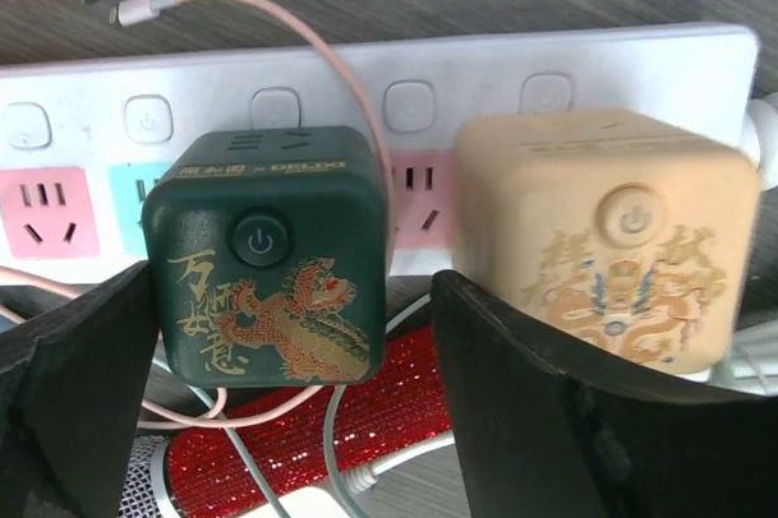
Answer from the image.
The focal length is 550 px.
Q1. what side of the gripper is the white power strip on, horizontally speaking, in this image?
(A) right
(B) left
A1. (B) left

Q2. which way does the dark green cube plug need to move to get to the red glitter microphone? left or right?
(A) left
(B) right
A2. (B) right

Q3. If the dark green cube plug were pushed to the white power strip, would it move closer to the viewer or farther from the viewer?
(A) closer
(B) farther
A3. (B) farther

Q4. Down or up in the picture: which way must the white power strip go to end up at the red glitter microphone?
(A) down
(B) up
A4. (A) down

